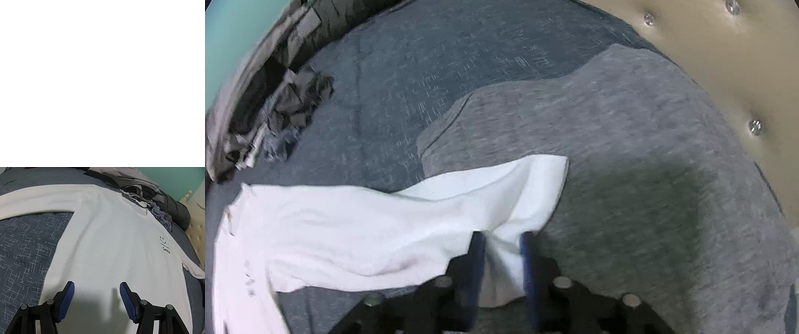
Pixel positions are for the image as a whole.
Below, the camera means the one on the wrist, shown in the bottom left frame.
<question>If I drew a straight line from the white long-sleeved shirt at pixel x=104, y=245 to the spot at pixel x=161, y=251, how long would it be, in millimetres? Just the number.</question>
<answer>222</answer>
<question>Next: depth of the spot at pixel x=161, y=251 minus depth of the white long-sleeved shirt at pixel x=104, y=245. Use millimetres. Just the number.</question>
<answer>103</answer>
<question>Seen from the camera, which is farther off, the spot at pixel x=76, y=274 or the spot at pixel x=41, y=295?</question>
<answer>spot at pixel x=76, y=274</answer>
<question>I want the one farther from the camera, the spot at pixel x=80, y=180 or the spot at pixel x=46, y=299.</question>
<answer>spot at pixel x=80, y=180</answer>
